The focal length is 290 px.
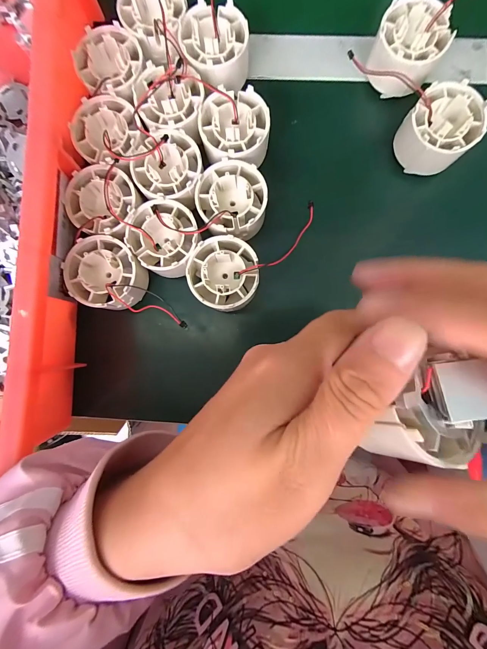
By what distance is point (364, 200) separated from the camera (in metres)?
0.28

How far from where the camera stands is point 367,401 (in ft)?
0.27

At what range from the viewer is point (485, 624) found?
14.0cm

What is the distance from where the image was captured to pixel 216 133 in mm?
214

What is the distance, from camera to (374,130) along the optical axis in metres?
0.26

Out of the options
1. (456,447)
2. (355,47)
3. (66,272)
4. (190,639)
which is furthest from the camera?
(355,47)

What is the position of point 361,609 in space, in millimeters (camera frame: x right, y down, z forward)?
(59, 144, 146)

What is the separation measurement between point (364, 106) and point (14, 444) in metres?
0.36

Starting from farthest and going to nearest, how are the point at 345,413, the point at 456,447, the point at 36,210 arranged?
the point at 36,210 > the point at 456,447 > the point at 345,413

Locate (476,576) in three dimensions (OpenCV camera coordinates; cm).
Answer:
(13.2, 14.3, 16.4)

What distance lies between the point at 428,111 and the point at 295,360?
0.751 ft

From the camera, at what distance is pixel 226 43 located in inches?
8.54

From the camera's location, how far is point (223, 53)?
0.712 ft

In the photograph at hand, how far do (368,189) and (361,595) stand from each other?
12.05 inches

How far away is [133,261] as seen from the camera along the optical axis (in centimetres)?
20.8

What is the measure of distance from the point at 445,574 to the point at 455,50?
0.39 meters

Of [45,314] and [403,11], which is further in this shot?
[403,11]

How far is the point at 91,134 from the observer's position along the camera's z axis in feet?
0.70

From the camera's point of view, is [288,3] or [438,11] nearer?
[438,11]

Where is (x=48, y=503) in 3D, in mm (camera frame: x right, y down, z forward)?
(-89, 81, 131)

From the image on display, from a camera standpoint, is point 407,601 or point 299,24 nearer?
point 407,601

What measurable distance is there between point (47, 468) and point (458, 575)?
0.759ft

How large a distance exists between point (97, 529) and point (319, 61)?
0.35 meters
